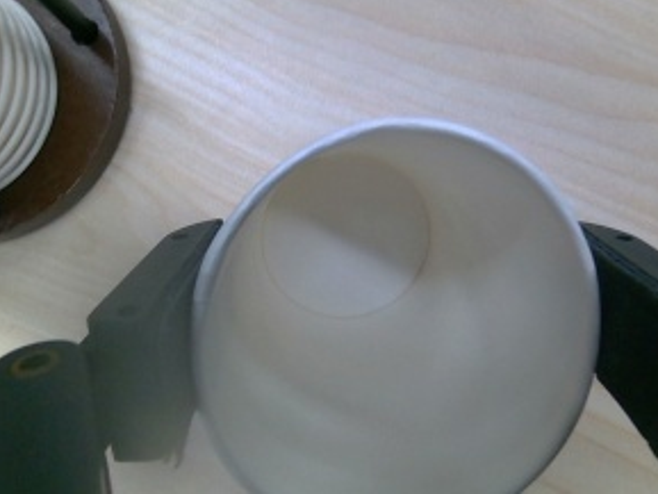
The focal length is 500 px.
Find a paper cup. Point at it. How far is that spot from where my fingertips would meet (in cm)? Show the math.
Where the fingertips would meet: pixel (389, 249), depth ≈ 11.2 cm
Paper cup: pixel (395, 297), depth ≈ 16.4 cm
Ahead = object depth - fingertip depth = 16.4 - 11.2 = 5.2 cm
Right of the fingertips ≈ 0.6 cm
Down from the fingertips ≈ 1.9 cm
Distance = √(ahead² + right² + down²) = √(5.2² + 0.6² + 1.9²) = 5.6 cm
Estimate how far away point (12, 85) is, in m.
0.130
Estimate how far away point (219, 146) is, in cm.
16.5
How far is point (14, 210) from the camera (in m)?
0.150
